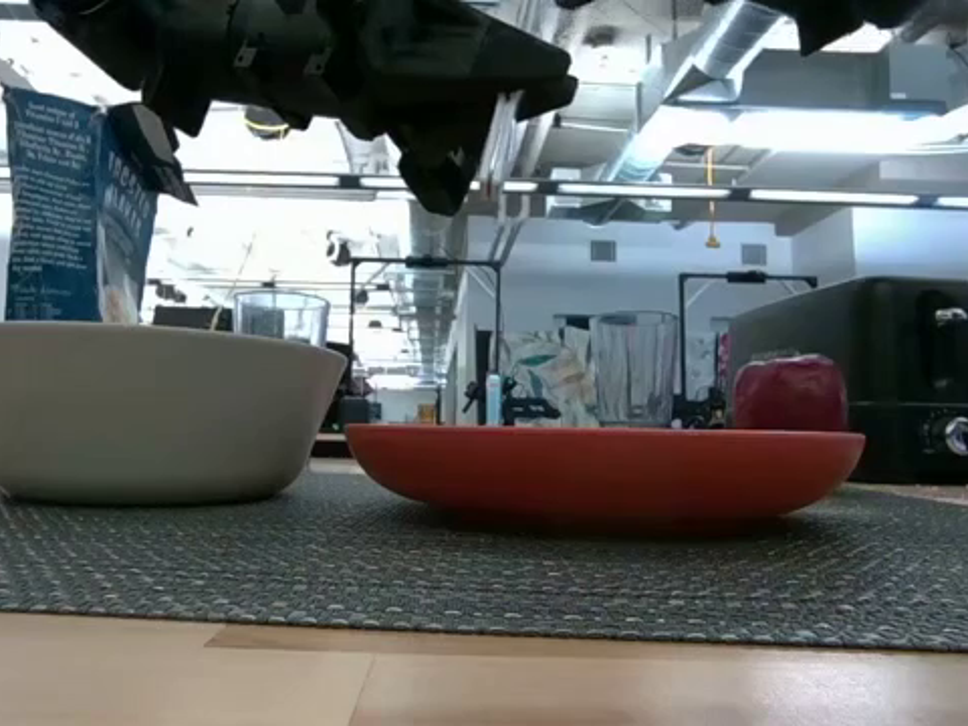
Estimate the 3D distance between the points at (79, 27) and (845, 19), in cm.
41.1
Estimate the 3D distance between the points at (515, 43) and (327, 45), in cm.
8.1
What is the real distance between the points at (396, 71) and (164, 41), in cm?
14.2
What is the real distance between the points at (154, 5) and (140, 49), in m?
0.023
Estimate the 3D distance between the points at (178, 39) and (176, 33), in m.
0.003
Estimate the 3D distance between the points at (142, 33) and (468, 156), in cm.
18.0
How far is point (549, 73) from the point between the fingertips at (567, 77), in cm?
1.1
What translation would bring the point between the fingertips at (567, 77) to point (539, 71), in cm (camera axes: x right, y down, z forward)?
-1.2, 0.1, -0.7
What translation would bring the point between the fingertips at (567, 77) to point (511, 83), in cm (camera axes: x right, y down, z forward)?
-2.3, 0.3, -0.2
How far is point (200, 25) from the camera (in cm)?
31.0
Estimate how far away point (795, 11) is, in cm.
38.7
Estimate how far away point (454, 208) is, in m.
0.367
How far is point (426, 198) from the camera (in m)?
0.360
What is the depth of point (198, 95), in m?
0.347
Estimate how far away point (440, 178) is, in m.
0.377
